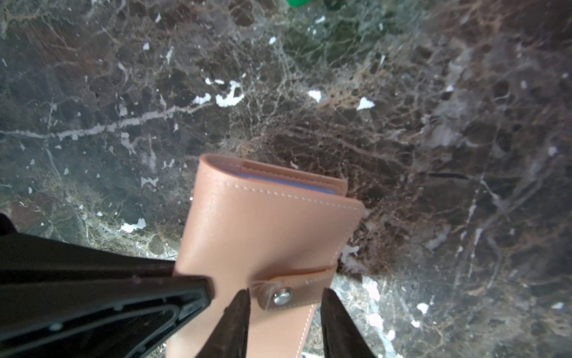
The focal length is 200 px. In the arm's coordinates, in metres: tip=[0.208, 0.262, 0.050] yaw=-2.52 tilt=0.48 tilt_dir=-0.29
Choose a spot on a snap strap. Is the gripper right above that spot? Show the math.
Snap strap: pixel (294, 294)
Where the gripper would land: (284, 299)
Offset right in the picture: about 0.005 m
Offset up in the picture: about 0.004 m
Picture right, in the arm's axes = (cos(yaw), sin(yaw)) = (cos(-2.52), sin(-2.52)) = (-0.813, -0.582)
Picture up, in the arm's axes = (-sin(yaw), cos(yaw)) = (0.582, -0.813)
Move = offset right * picture right + offset up * picture up = 0.005 * (-0.813, -0.582) + 0.004 * (0.582, -0.813) = (-0.002, -0.006) m
New position = tip + move = (0.208, 0.262) + (-0.002, -0.006) = (0.206, 0.256) m
Distance to move = sqrt((-0.002)^2 + (-0.006)^2) = 0.006 m
Lined up (within 0.02 m)? 0.006 < 0.02, so yes
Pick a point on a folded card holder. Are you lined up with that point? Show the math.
Folded card holder: pixel (266, 223)
Where the gripper would land: (284, 299)
Offset right in the picture: about -0.005 m
Offset up in the picture: about 0.036 m
Picture right, in the arm's axes = (cos(yaw), sin(yaw)) = (cos(-2.52), sin(-2.52)) = (-0.813, -0.582)
Picture up, in the arm's axes = (-sin(yaw), cos(yaw)) = (0.582, -0.813)
Move = offset right * picture right + offset up * picture up = -0.005 * (-0.813, -0.582) + 0.036 * (0.582, -0.813) = (0.025, -0.026) m
New position = tip + move = (0.208, 0.262) + (0.025, -0.026) = (0.233, 0.236) m
Distance to move = sqrt(0.025^2 + (-0.026)^2) = 0.036 m
Lined up (within 0.02 m)? 0.036 >= 0.02, so no
